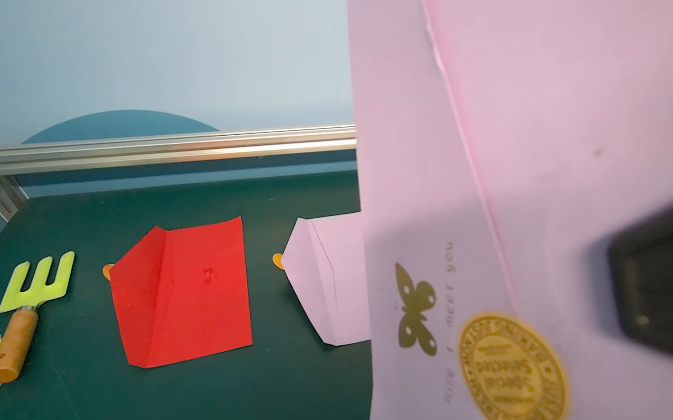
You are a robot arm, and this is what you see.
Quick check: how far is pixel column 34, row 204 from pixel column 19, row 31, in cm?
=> Approximately 23.6 cm
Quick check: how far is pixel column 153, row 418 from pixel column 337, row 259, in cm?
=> Approximately 25.6 cm
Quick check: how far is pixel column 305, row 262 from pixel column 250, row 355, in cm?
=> Approximately 12.8 cm
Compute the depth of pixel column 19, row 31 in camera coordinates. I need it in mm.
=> Approximately 459 mm
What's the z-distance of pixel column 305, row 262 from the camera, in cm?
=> Approximately 42.5 cm
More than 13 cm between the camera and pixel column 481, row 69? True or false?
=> False
